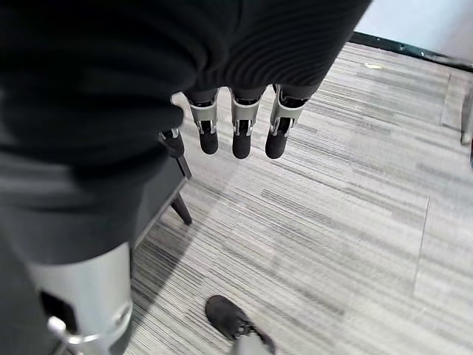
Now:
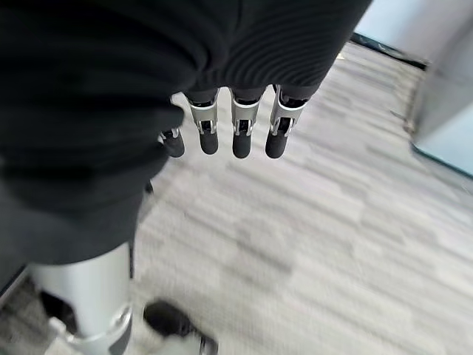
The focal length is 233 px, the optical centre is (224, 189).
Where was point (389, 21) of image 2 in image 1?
[430, 27]
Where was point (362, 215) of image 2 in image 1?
[421, 246]
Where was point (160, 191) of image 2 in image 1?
[198, 223]
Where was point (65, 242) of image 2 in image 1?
on the gripper
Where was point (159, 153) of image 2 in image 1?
on the gripper
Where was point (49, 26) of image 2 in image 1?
on the gripper
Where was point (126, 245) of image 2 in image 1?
on the gripper
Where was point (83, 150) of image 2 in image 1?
on the gripper
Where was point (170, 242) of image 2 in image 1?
[209, 278]
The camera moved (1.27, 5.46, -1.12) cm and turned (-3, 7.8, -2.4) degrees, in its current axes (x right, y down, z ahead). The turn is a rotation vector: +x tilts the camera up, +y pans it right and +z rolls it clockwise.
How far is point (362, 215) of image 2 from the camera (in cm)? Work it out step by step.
Match in image 1: (421, 246)
Lens distortion: small
Corrected for the turn = (421, 246) rotated by (3, -7.8, 2.4) degrees = (368, 235)
Shift in y = 235 - 215 = 20 px
Pixels from centre = 235 - 189 = 46 px
Depth = (focal length · move down - pixels from centre · move ahead) / shift = (233 · 5.46 - 46 · (-1.12)) / 20 = (1272.18 - (-51.52)) / 20 = 1323.7 / 20 = 66.2 cm
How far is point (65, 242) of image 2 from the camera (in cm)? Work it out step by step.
Match in image 1: it moves with the camera, so can't triangulate
Estimated depth ≈ 5.6 cm
